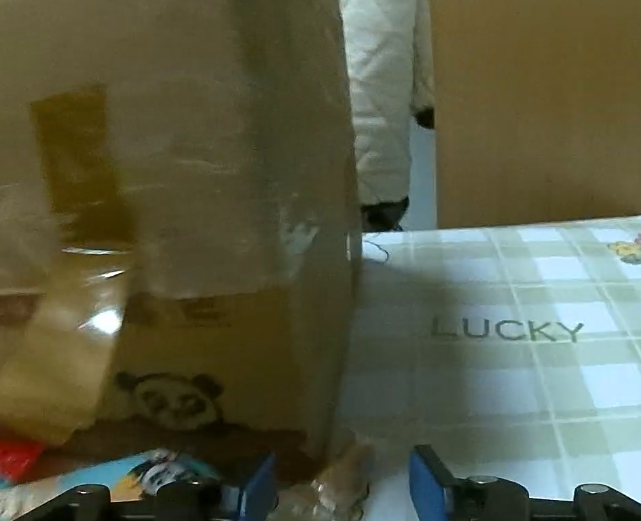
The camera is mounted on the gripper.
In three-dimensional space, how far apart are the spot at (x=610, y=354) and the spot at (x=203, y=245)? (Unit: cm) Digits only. 22.6
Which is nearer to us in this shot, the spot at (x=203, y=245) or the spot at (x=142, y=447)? spot at (x=203, y=245)
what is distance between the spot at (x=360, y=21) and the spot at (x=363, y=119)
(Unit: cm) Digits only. 14.2
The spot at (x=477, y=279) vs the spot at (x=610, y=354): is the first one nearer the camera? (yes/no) no
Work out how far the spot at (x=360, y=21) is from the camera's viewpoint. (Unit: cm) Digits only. 63.6
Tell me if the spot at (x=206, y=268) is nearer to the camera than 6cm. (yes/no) no
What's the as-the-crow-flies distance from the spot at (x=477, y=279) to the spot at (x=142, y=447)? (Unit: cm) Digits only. 23.6
